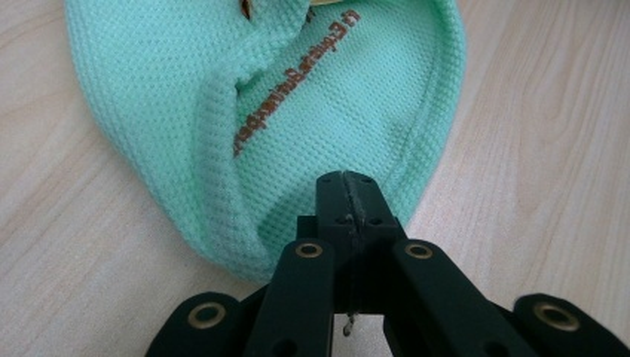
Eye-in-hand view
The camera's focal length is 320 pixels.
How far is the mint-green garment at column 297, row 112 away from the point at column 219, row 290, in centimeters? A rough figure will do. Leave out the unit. 6
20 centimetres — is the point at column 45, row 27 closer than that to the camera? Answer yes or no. yes
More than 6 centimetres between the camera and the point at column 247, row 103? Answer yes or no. yes
